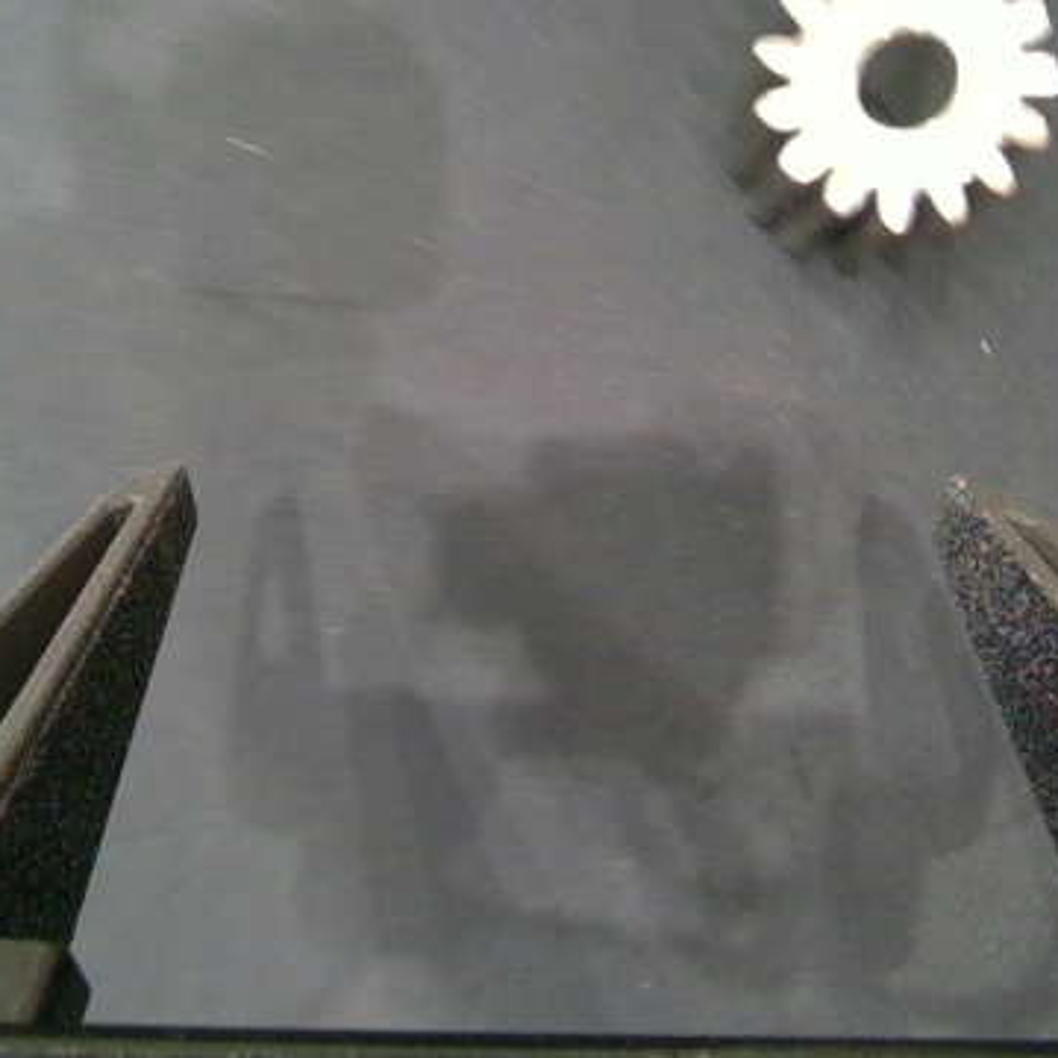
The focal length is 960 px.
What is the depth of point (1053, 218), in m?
0.164
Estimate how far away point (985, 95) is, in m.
0.141
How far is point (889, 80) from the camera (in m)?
0.147
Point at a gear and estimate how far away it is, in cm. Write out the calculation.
Position in the image: (891, 113)
Endpoints: (747, 121), (1044, 121)
Apparent size = 1044 - 747 = 297 px
Real size ~ 4.4 cm
Depth = focal length * real size / apparent size = 960 * 4.4 / 297 = 14.2 cm
